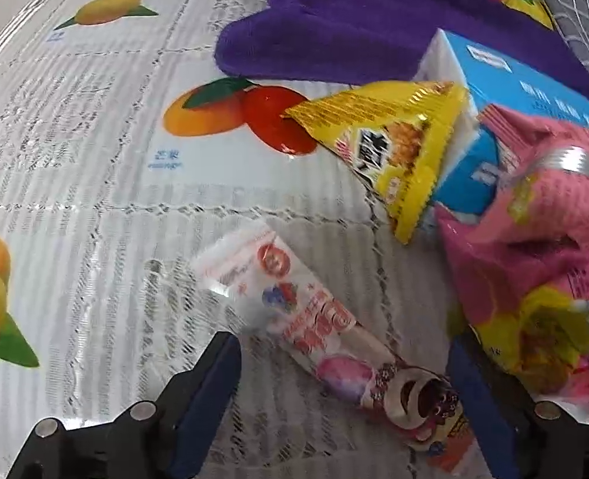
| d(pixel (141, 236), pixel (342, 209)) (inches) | 3.5 |
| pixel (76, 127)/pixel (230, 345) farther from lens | pixel (76, 127) |
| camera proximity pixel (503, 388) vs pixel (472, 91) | pixel (503, 388) |
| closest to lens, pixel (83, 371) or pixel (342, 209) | pixel (83, 371) |
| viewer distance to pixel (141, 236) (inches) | 5.5 |
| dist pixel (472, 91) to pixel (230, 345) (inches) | 5.6 |
